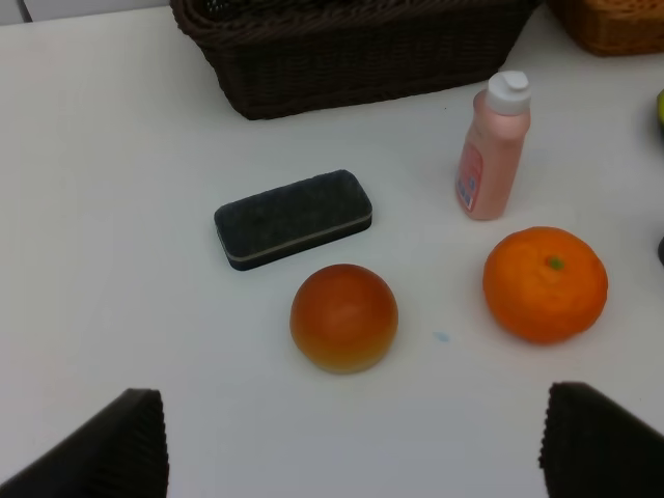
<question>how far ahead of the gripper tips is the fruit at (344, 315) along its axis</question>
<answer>19.5 cm</answer>
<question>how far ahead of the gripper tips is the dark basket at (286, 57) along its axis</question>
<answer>36.5 cm</answer>
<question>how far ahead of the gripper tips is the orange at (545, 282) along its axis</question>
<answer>21.3 cm</answer>
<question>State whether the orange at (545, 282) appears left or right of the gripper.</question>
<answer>right</answer>
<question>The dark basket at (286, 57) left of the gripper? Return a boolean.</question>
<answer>true</answer>
